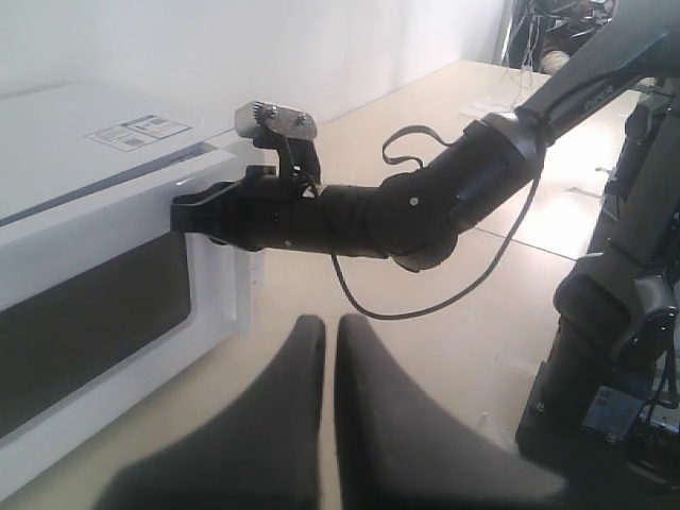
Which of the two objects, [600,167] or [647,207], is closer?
[647,207]

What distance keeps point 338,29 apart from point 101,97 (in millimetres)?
711

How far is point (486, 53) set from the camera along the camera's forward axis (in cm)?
224.3

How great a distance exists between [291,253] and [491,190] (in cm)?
49.0

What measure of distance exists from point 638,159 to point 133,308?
0.995 metres

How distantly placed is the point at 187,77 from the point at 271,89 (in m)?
0.241

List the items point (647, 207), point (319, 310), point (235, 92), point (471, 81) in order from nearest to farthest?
point (647, 207) < point (319, 310) < point (235, 92) < point (471, 81)

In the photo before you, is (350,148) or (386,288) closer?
(386,288)

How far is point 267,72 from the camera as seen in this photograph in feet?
3.449

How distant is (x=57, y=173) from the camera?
47.6 centimetres

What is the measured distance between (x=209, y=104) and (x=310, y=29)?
0.326 m

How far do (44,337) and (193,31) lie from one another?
59.6cm

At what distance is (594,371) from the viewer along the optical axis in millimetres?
521

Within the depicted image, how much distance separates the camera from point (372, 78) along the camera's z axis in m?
1.461

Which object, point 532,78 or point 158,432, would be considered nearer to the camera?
point 158,432

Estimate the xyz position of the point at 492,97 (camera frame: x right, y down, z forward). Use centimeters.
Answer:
(47.9, -41.6, 162.8)

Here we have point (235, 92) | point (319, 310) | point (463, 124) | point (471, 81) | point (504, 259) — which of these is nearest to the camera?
point (319, 310)

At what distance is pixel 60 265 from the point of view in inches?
15.86

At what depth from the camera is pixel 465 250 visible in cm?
88.4

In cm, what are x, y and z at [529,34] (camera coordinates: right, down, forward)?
(86.3, -88.7, 237.7)

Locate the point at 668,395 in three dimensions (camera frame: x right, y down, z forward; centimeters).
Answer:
(31.7, 15.8, 50.7)

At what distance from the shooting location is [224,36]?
3.001ft

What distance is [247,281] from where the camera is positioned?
0.616 meters
